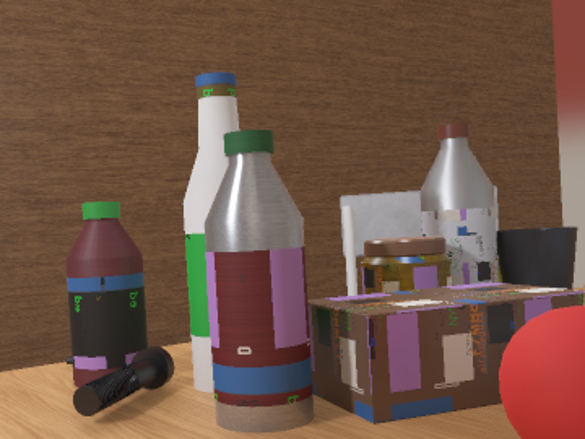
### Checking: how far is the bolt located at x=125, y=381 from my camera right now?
46.9 centimeters

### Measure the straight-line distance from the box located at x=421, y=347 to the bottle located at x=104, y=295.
24.5 centimeters

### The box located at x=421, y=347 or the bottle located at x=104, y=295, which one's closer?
the box

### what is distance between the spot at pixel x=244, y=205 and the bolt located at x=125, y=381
15.5 centimeters

